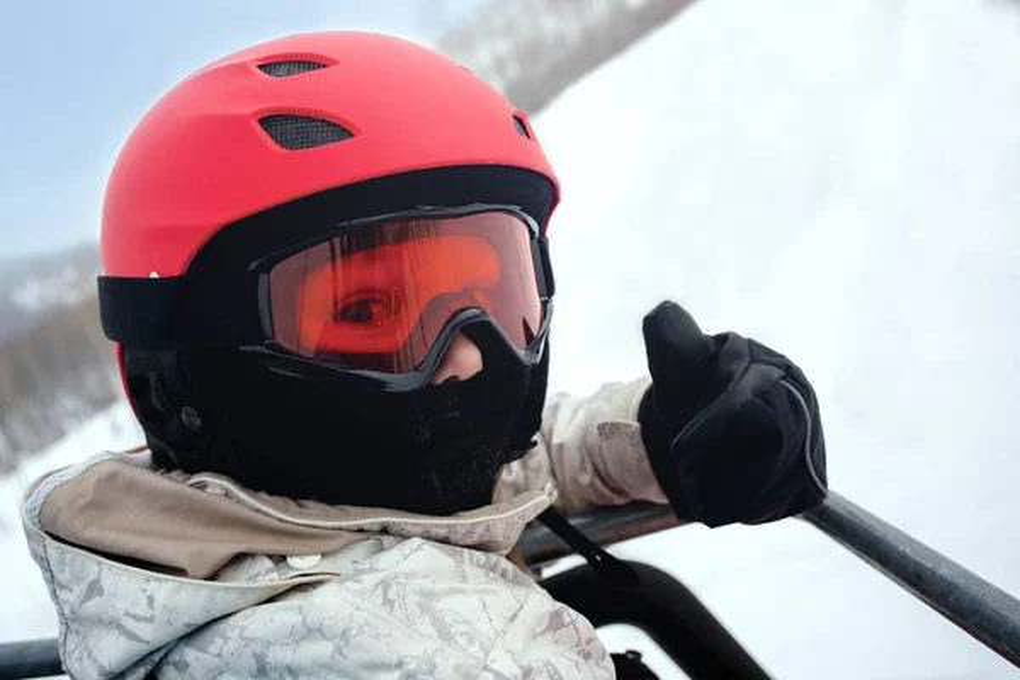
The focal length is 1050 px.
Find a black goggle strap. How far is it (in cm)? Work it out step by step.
Pixel: (170, 315)
Opposite edges: (99, 303), (259, 330)
Size in pixels = √((259 − 99)² + (330 − 303)²) = 162 px
Real size ≈ 9.3 cm
Depth = focal length × real size / size in pixels = 1050 × 9.3 / 162 = 60.3 cm
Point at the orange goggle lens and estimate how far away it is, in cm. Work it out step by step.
Pixel: (405, 288)
Opposite edges: (272, 315), (534, 264)
Size in pixels = √((534 − 272)² + (315 − 264)²) = 267 px
Real size ≈ 15.1 cm
Depth = focal length × real size / size in pixels = 1050 × 15.1 / 267 = 59.4 cm
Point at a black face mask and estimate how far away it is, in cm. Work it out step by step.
Pixel: (342, 413)
Opposite edges: (145, 430), (546, 349)
Size in pixels = √((546 − 145)² + (430 − 349)²) = 409 px
Real size ≈ 23.3 cm
Depth = focal length × real size / size in pixels = 1050 × 23.3 / 409 = 59.8 cm
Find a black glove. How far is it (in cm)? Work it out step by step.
Pixel: (728, 425)
Opposite edges: (651, 311), (789, 515)
Size in pixels = √((789 − 651)² + (515 − 311)²) = 246 px
Real size ≈ 14.8 cm
Depth = focal length × real size / size in pixels = 1050 × 14.8 / 246 = 63.2 cm
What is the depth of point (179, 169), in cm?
60.7
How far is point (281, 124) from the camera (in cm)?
60.7
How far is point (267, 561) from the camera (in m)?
0.541
